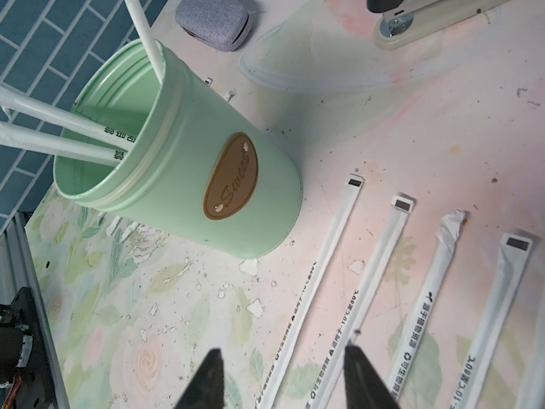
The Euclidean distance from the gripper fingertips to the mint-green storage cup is 4.9 in.
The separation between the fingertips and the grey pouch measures 16.2 in.
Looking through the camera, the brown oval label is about 8.4 in away.
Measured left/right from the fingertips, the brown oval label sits 1.1 in to the left.
